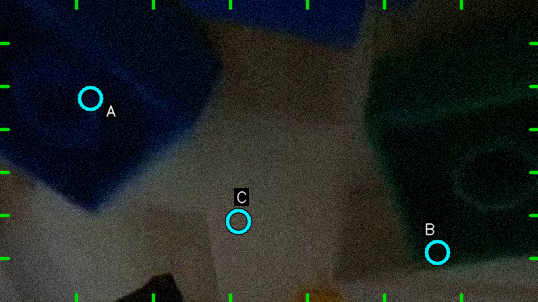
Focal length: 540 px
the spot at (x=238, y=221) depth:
128mm
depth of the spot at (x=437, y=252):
82mm
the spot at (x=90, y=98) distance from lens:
87mm
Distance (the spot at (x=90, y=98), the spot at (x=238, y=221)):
52mm
